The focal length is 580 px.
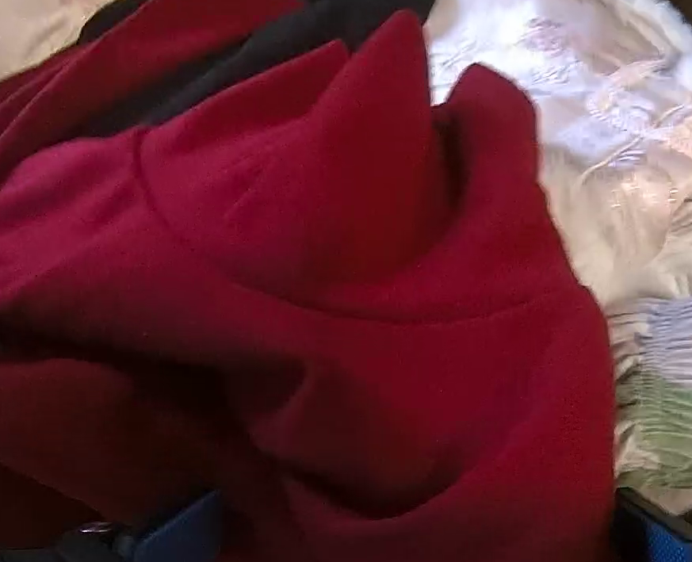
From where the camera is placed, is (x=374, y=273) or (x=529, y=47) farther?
(x=529, y=47)

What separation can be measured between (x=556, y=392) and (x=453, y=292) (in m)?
0.032

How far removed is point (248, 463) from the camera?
0.126m

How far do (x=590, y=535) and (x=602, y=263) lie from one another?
3.78 inches

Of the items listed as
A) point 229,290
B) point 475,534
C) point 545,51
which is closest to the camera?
point 475,534

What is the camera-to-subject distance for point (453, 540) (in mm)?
98

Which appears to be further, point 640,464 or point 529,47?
point 529,47

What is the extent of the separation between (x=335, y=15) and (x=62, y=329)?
0.232 metres

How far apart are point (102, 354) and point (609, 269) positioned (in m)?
0.143

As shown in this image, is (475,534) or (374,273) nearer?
(475,534)

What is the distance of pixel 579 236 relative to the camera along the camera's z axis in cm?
17.4

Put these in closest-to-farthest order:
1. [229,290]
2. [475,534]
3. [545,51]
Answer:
[475,534] → [229,290] → [545,51]

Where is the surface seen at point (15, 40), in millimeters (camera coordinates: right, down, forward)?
(-218, -161, 324)

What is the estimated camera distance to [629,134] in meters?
0.199

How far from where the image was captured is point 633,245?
0.171 m

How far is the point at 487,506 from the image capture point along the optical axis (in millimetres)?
98

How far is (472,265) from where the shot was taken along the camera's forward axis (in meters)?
0.132

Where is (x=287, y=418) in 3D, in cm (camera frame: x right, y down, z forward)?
(-1.1, 2.5, 10.8)

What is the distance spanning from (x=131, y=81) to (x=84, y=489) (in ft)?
0.704

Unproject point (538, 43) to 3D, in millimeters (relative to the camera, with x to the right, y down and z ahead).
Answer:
(90, -119, 266)

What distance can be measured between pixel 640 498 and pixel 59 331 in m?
0.130

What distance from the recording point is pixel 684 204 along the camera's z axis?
18.2 cm

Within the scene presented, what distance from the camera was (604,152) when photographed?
189 mm
